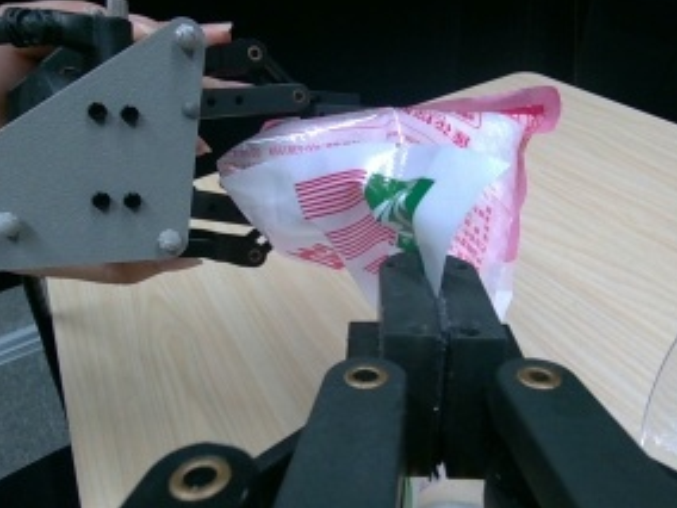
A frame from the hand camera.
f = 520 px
(1) From the camera, how far is the point at (473, 361)?
Solution: 0.078 m.
(2) Can you tell how far the point at (113, 497) is from the camera?
Solution: Roughly 0.276 m.
(3) Please report the distance between the lens and the point at (339, 382).
Solution: The camera is 0.071 m from the point at (339, 382).
(4) Pick the farther one: the point at (22, 313) or the point at (113, 39).
Solution: The point at (22, 313) is more distant.
(5) Find the depth of the point at (604, 423).
Solution: Close to 0.061 m.
